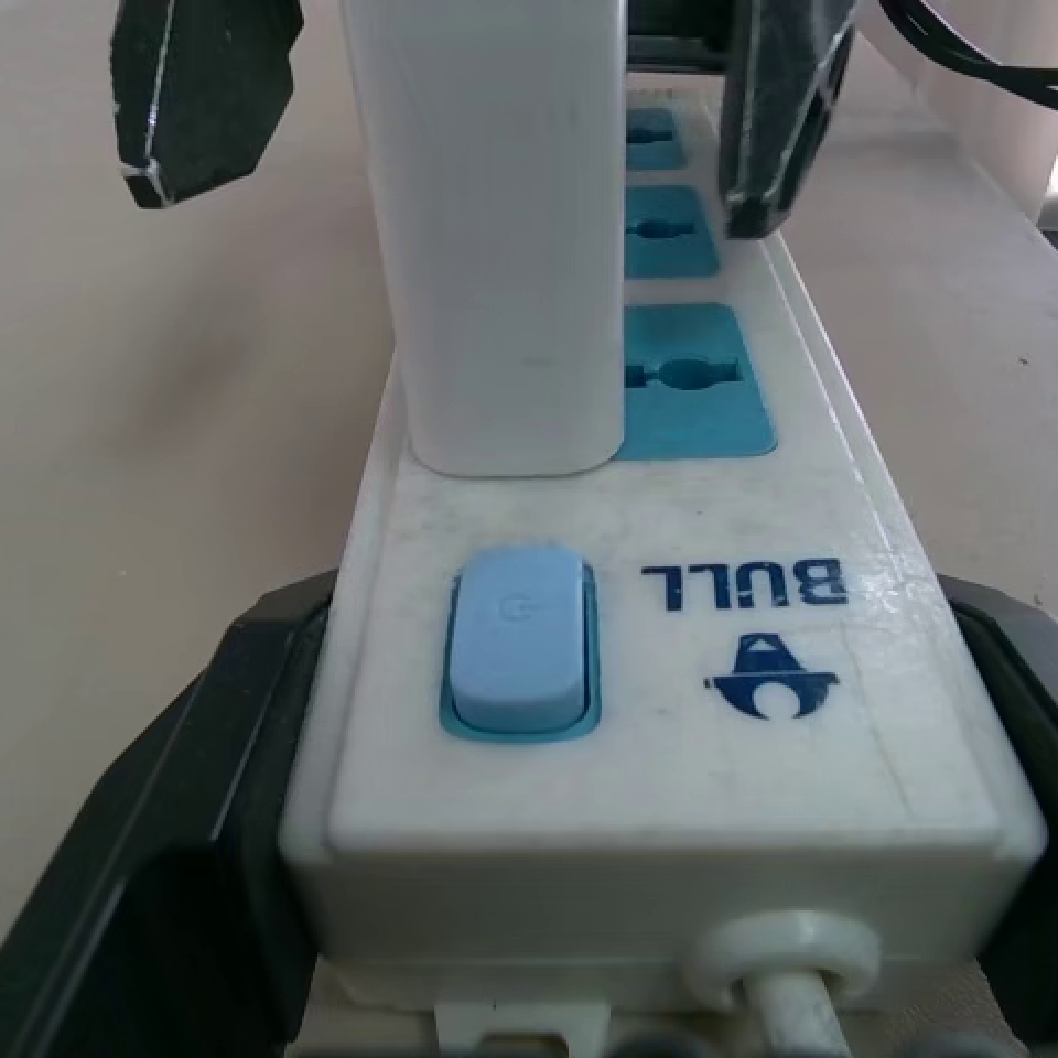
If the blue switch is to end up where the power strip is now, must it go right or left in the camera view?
right
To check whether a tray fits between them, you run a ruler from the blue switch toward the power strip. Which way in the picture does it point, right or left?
right
